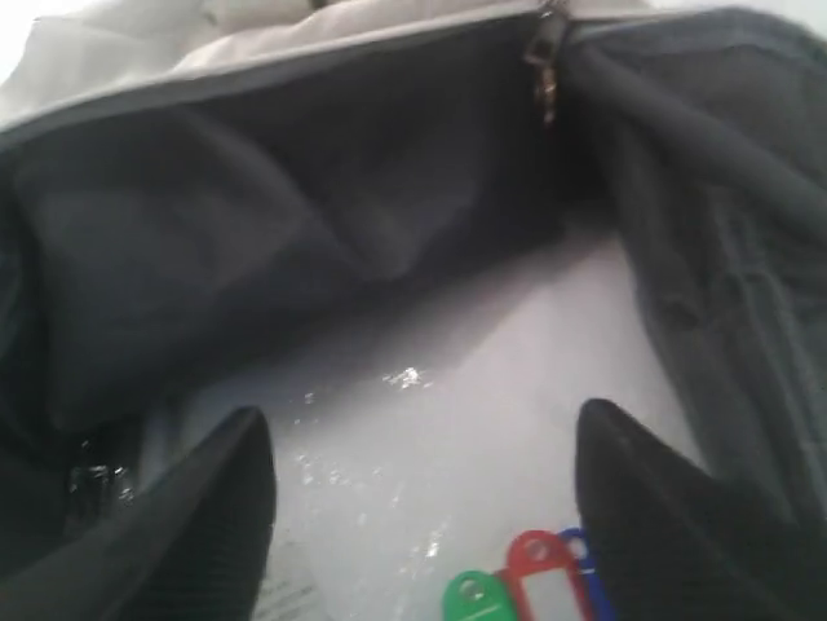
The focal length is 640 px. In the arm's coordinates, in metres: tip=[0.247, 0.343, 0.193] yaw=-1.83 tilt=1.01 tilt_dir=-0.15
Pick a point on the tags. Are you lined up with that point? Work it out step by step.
Tags: at (523, 589)
Spot straight below the gripper: (466, 595)
Offset right in the image: about 0.018 m
Offset up in the image: about 0.001 m
Image right, in the arm's axes = (cos(yaw), sin(yaw)) = (cos(-1.83), sin(-1.83)) = (-0.256, -0.967)
Image up, in the arm's axes = (-sin(yaw), cos(yaw)) = (0.967, -0.256)
Move = offset right * image right + offset up * image up = 0.018 * (-0.256, -0.967) + 0.001 * (0.967, -0.256) = (-0.004, -0.018) m
Target = tip + move = (0.247, 0.343) + (-0.004, -0.018) = (0.243, 0.325) m
Distance to move = sqrt((-0.004)^2 + (-0.018)^2) = 0.018 m
Lined up (within 0.02 m)? 0.018 < 0.02, so yes
